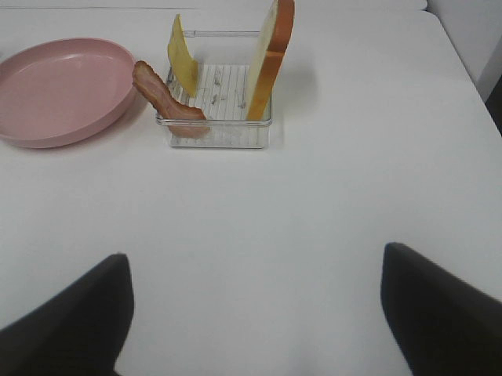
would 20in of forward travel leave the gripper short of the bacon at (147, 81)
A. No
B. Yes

A. No

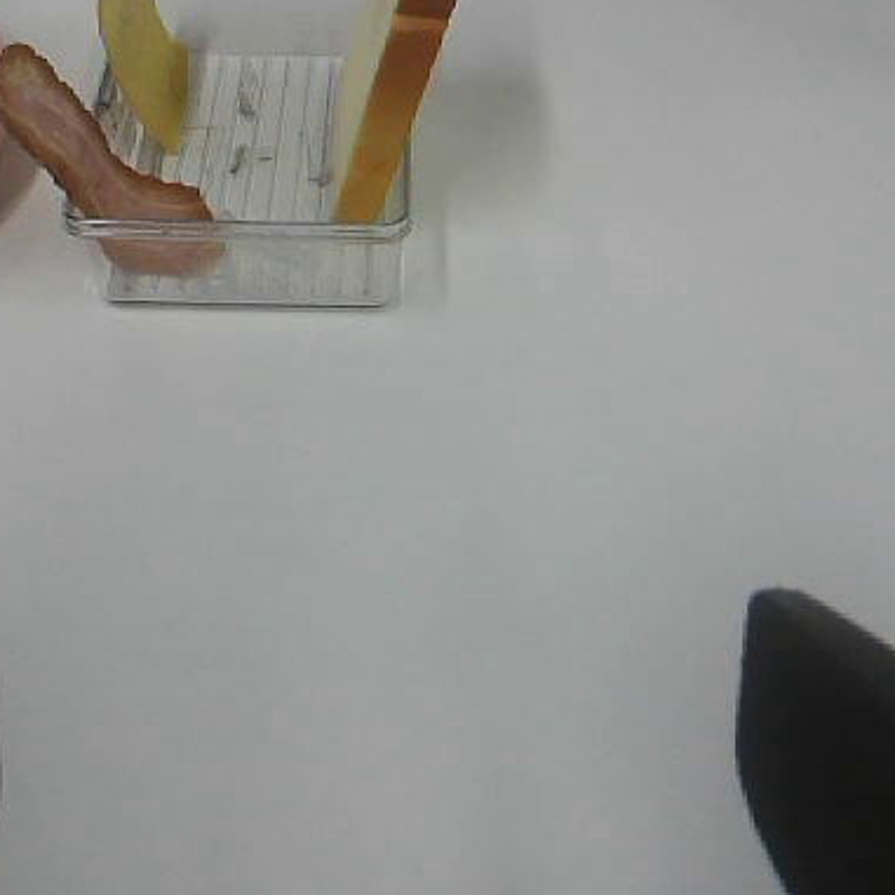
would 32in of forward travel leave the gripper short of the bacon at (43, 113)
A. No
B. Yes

A. No

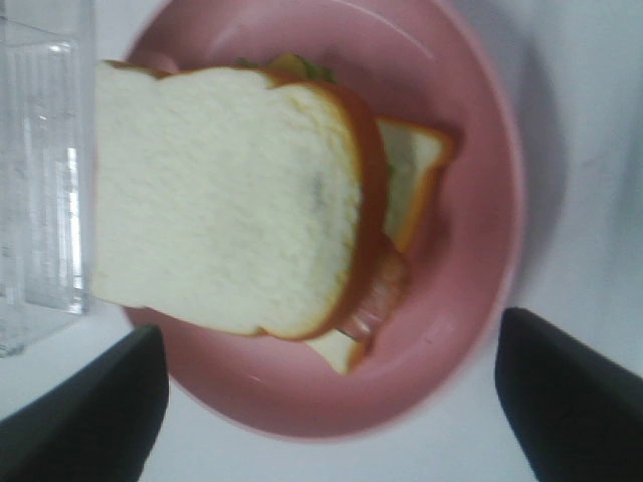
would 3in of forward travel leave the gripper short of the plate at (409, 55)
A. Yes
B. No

A. Yes

